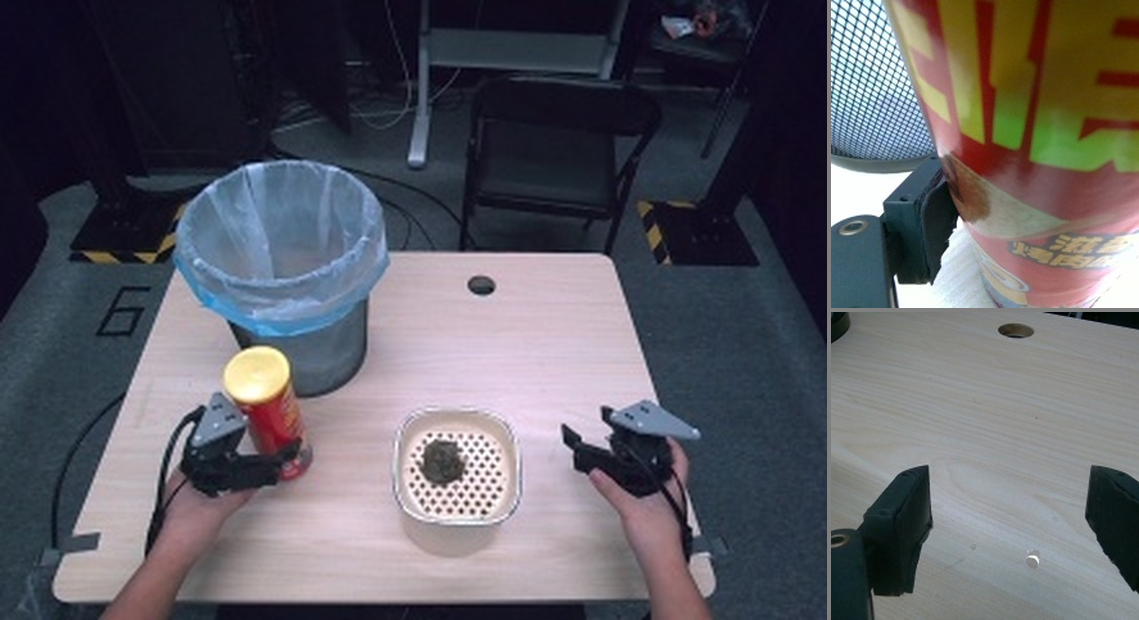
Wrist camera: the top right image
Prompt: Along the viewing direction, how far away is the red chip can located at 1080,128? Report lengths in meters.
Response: 0.036m

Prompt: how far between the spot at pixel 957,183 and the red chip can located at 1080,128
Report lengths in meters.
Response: 0.034m

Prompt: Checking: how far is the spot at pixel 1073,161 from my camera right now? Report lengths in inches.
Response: 1.6in

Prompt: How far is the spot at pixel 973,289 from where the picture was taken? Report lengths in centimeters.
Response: 15.6cm

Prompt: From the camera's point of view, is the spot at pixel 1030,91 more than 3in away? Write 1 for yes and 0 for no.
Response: 0

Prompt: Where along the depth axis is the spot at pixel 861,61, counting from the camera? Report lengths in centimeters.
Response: 14.6cm

